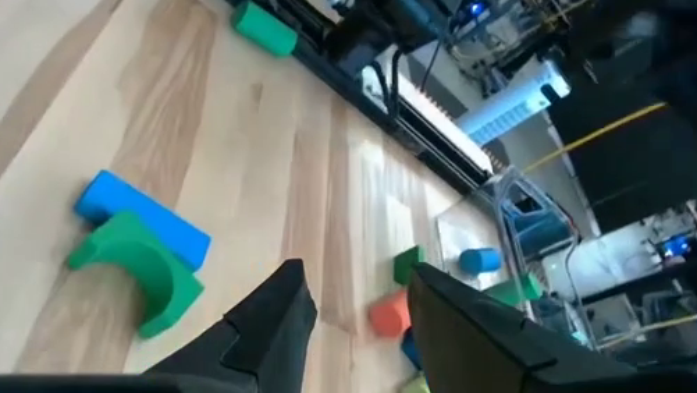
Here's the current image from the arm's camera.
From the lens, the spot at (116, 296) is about 23.0cm away.
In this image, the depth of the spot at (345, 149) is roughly 48.4cm.
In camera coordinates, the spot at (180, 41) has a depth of 36.6cm.
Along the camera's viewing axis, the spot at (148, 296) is 23.9cm out.
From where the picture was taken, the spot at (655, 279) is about 321.7cm away.
